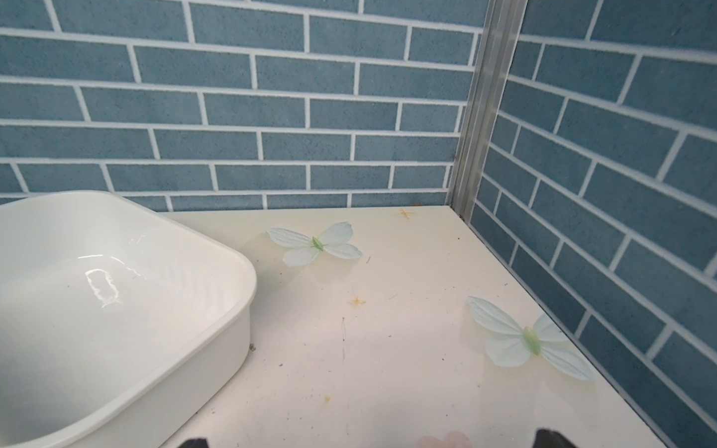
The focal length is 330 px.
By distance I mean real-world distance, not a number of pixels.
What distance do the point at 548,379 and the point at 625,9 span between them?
302mm

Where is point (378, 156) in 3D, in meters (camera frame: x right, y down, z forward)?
(0.029, -0.085, 0.481)

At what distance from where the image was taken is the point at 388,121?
46.2 cm

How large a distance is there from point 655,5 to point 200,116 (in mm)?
450

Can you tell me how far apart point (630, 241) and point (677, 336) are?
0.254 ft

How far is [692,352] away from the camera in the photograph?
23.8cm

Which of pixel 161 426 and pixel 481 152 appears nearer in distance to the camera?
pixel 161 426

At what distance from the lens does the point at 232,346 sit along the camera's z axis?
227 millimetres

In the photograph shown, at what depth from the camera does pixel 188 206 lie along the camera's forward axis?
46.7 cm

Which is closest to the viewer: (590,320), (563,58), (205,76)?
(590,320)

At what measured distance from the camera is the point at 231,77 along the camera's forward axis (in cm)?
41.0

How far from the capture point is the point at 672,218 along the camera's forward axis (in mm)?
255

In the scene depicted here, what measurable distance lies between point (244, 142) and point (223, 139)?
2.5 centimetres

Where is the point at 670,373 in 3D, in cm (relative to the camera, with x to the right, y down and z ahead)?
(24.6, 11.0, 25.1)

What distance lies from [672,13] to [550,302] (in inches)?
10.00

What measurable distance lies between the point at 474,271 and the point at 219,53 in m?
0.373

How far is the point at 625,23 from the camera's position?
30.0cm

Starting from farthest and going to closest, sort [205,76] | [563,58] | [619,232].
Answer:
[205,76] → [563,58] → [619,232]

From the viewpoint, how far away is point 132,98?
40.4 centimetres

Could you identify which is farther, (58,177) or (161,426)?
(58,177)

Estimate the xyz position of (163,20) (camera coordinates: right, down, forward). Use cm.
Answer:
(-20.6, -19.8, 37.8)

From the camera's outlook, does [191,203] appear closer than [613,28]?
No

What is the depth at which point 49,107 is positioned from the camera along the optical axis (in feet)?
1.302
